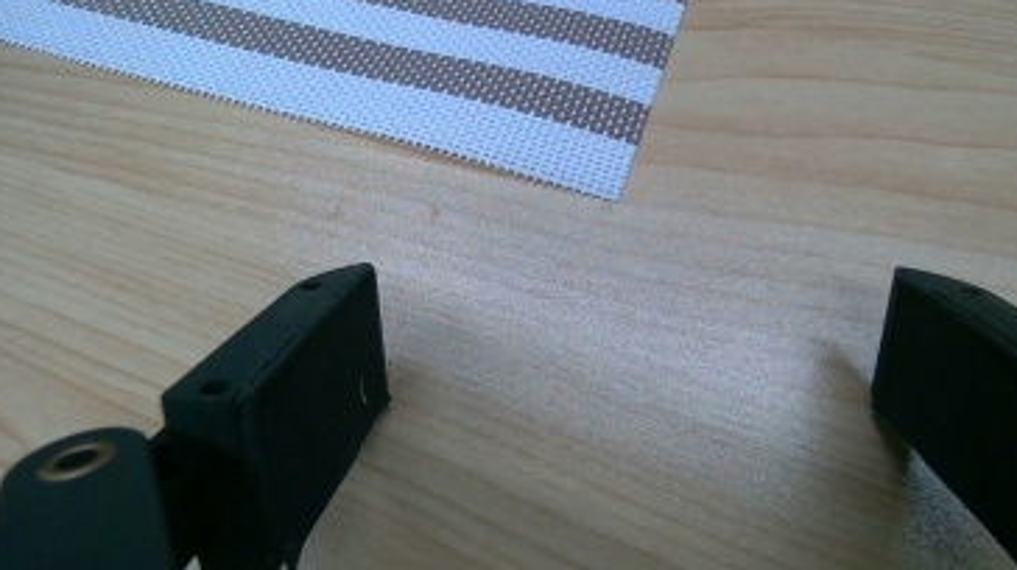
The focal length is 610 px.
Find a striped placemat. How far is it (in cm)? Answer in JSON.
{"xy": [465, 40], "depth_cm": 14.0}
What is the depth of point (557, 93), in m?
0.132
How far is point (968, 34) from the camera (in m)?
0.143
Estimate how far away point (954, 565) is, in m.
0.089
